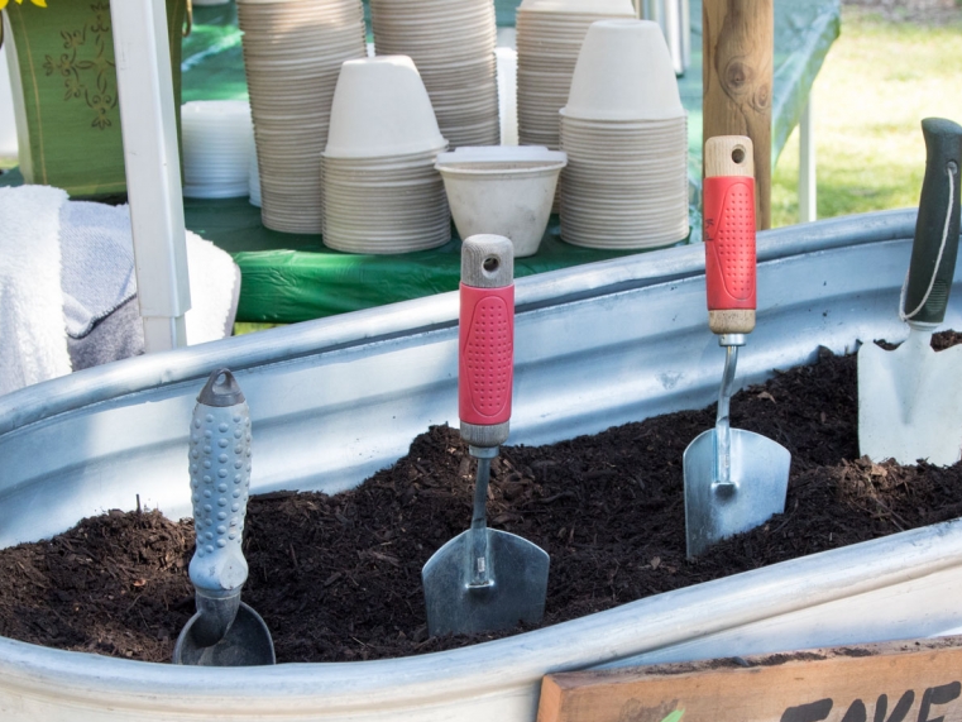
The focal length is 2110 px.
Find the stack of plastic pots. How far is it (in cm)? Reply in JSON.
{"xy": [626, 142], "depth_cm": 178.3}
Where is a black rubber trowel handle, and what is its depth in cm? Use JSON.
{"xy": [936, 224], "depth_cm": 139.9}
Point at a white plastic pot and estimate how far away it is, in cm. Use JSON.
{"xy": [503, 191], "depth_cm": 173.3}
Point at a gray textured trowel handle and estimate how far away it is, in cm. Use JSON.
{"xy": [218, 500], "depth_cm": 108.2}
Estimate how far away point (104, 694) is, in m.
1.00
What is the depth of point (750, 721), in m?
1.07
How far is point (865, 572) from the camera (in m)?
1.09
